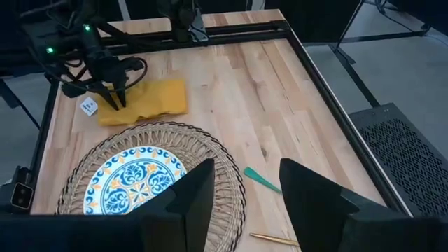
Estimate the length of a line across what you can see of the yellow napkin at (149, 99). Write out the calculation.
Actual span ≈ 22.4 cm
Edge pixels: (98, 109), (185, 93)
Apparent span = √((185 - 98)² + (109 - 93)²) = 88 px
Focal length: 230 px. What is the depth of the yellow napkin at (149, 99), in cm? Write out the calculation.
Depth = focal length · actual span / apparent span = 230 · 22.4 / 88 = 58.5 cm
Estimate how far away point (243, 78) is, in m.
0.679
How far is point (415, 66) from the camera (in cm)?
190.0
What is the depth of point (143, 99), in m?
0.591
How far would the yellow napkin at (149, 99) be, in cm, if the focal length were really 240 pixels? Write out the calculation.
Depth = focal length · actual span / apparent span = 240 · 22.4 / 88 = 61.1 cm
